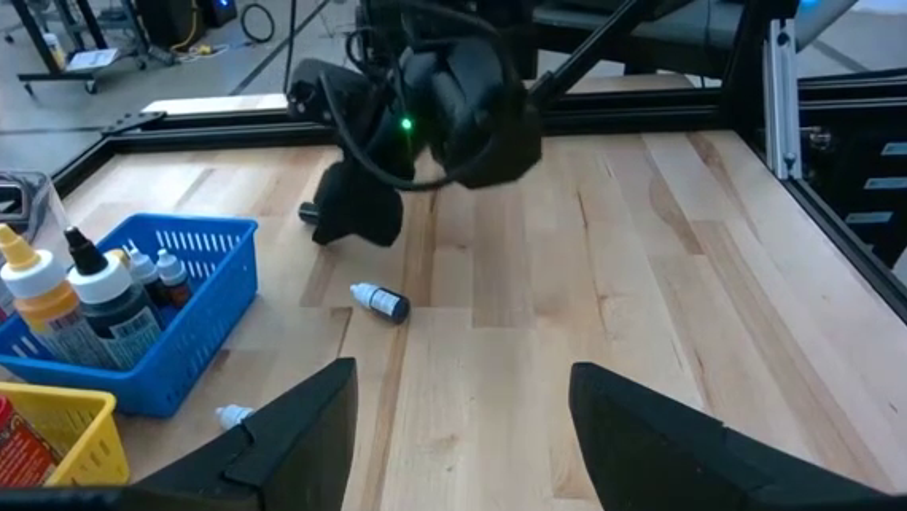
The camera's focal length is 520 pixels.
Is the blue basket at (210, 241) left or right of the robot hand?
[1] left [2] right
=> [1]
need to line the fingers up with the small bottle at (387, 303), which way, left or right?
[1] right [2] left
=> [2]
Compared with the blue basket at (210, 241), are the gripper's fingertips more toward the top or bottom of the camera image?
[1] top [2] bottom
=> [2]
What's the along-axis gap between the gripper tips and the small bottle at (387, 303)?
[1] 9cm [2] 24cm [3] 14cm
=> [2]
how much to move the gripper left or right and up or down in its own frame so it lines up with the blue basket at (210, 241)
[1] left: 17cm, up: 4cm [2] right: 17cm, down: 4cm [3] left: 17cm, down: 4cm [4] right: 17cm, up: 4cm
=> [3]
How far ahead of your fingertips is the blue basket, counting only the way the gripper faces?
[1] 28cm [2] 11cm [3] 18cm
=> [1]
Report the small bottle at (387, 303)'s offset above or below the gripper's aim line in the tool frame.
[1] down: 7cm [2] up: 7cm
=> [1]
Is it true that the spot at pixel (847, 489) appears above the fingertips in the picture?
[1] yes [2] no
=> [2]
